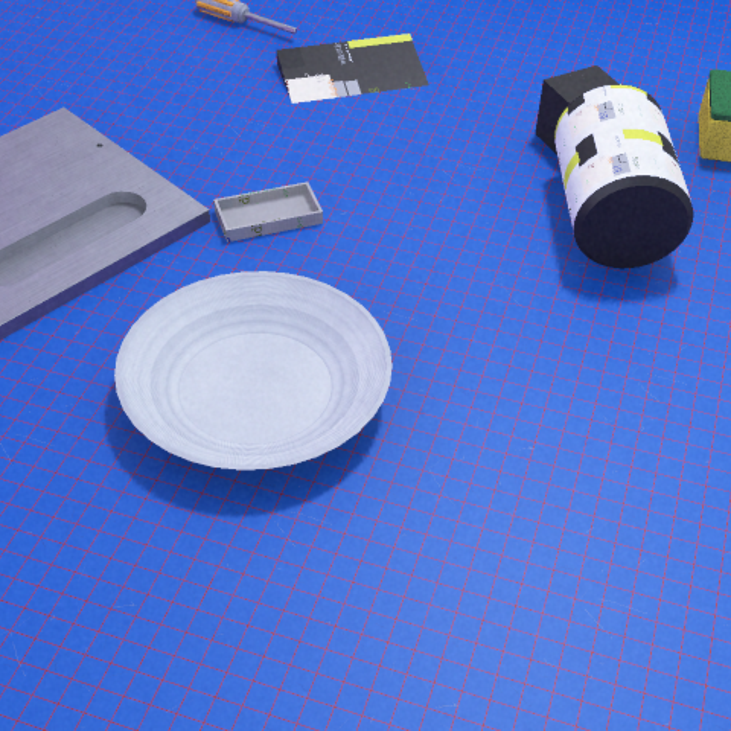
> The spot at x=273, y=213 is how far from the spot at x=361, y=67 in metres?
approximately 0.190 metres
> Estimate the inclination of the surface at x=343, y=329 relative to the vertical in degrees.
approximately 55°
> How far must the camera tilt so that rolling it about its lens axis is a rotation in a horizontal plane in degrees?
approximately 44°
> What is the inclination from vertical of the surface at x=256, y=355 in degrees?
approximately 90°
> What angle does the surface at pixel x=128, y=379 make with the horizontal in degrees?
approximately 34°
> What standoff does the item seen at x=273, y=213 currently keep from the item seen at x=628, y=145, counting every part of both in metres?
approximately 0.161 metres
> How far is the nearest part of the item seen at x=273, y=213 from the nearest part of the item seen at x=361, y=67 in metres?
approximately 0.113 metres
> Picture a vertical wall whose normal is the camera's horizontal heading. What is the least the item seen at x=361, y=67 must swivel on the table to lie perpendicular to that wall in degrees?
approximately 74°
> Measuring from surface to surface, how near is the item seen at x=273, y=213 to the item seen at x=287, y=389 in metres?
approximately 0.061 metres
